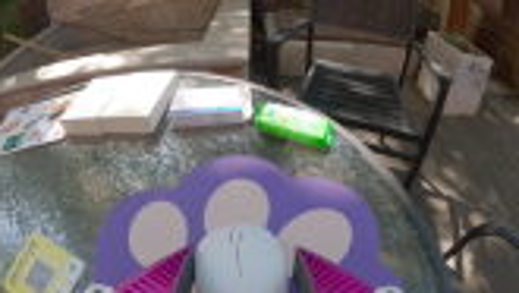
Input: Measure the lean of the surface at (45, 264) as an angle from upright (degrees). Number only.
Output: 90
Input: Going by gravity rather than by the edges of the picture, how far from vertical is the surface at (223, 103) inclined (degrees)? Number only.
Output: 87
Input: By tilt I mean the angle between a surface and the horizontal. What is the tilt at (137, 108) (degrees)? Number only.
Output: 3
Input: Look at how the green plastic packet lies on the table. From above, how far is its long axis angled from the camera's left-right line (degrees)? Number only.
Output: 20
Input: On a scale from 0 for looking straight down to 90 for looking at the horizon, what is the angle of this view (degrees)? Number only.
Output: 48
